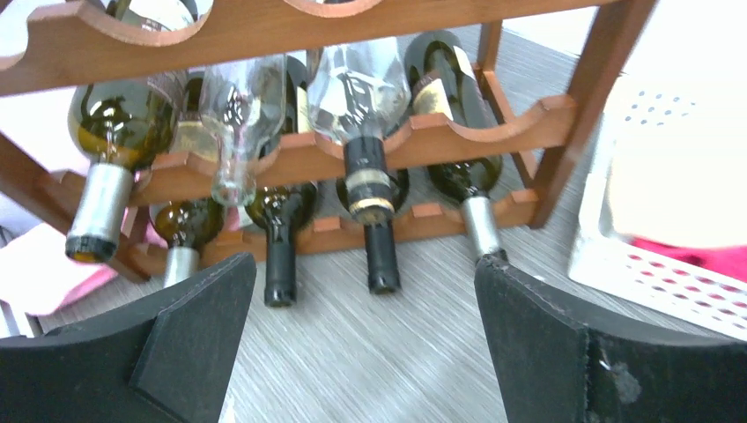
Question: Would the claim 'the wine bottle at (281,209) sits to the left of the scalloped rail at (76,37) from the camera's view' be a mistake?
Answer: Yes.

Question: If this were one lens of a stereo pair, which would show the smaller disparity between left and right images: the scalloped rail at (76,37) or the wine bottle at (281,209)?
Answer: The wine bottle.

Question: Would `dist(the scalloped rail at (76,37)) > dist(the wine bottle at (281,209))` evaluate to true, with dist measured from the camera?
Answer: No.

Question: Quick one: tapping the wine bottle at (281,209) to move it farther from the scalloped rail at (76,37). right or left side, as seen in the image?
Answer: Left.

